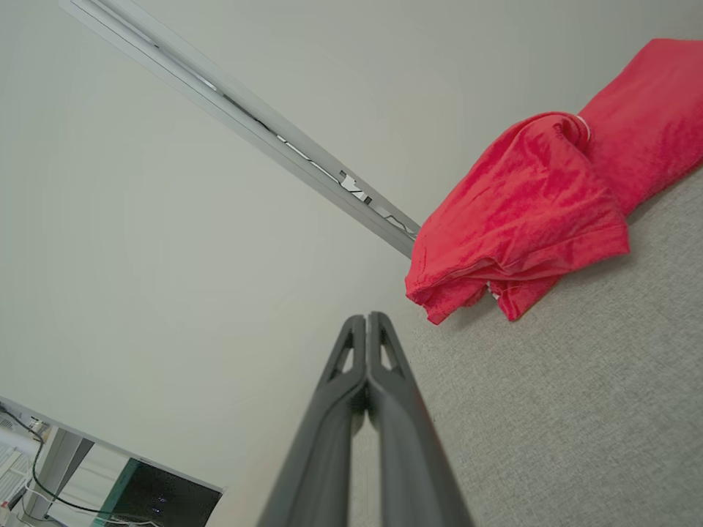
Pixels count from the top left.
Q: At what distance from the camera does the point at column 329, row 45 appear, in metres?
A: The depth is 0.628 m.
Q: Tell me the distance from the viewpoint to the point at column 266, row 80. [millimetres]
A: Approximately 650 mm.
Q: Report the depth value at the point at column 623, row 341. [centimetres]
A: Depth: 18.1 cm.
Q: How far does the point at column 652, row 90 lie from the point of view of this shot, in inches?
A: Maybe 10.0 in.
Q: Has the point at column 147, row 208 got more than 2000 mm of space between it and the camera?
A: No.
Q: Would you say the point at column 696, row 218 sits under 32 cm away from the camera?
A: Yes.
